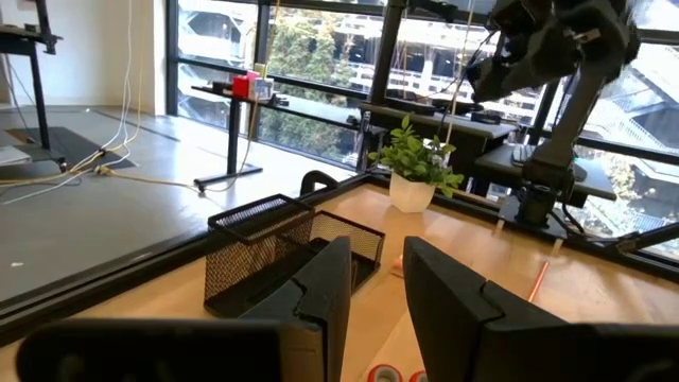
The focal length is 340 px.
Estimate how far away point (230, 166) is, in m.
3.10
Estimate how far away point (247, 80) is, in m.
2.35
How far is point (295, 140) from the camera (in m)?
3.69
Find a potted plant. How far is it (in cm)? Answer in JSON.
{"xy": [414, 158], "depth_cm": 62.7}
